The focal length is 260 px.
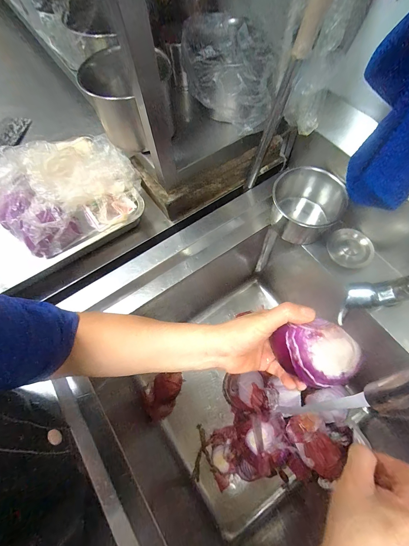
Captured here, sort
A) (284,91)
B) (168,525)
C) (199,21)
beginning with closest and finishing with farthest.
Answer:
(284,91) < (199,21) < (168,525)

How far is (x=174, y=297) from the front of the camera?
19.34 inches

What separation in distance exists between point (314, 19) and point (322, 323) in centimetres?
37.9

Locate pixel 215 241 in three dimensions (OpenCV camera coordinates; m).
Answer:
(0.023, -0.060, 0.500)

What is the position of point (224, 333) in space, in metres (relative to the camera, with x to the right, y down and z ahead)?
(0.022, 0.067, 0.278)

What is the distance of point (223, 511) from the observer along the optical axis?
21.05 inches

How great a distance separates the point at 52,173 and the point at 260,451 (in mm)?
683

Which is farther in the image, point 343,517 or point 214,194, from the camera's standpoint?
point 214,194

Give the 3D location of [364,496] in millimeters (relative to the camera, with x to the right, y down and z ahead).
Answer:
(143, 200, 222)

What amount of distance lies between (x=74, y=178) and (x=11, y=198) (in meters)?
0.127

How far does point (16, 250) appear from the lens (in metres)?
0.685

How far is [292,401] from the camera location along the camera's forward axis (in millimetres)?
589

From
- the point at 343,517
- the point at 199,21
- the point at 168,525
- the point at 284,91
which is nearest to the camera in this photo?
the point at 343,517

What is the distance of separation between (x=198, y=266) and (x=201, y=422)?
40.0cm

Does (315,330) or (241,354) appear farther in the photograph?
(241,354)

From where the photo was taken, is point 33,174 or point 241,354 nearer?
point 241,354

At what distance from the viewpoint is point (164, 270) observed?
1.583 feet

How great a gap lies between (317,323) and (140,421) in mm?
561

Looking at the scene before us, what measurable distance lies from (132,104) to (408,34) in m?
0.593

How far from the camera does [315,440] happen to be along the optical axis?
53.2 centimetres

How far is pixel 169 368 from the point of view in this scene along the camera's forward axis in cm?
29.8

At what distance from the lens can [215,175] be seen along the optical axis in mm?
507

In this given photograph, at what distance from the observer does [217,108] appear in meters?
0.464
